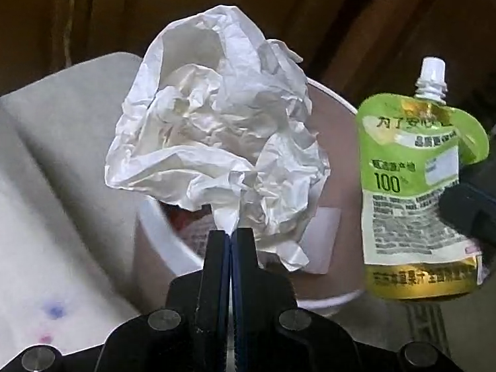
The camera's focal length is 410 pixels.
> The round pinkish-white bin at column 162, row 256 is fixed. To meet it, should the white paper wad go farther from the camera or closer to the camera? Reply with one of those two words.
farther
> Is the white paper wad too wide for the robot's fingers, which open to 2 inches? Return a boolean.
True
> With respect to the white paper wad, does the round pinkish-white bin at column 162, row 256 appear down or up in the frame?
down
